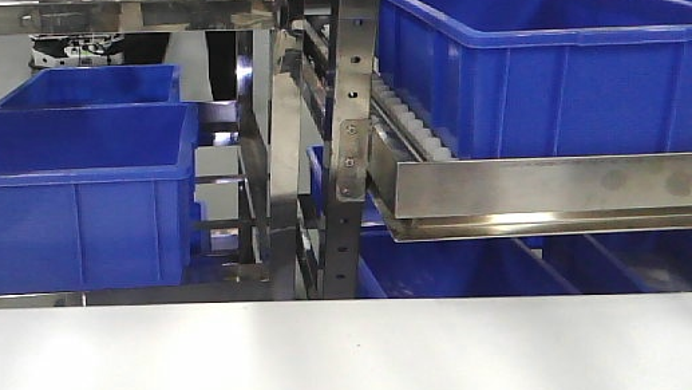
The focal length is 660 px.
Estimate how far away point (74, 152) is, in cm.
116.6
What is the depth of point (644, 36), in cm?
71.8
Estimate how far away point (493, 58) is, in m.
0.737
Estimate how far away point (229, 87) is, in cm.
271.9
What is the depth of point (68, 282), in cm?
88.8
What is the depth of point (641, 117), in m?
0.769
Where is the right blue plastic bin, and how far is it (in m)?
(521, 65), 0.741 m
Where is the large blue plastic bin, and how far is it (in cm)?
(28, 199), 85.0 cm
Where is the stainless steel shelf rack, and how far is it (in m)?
(420, 195), 0.758 m
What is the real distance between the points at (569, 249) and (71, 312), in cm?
114.4
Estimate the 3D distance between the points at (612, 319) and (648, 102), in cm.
25.7
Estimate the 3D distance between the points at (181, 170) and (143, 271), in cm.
15.3
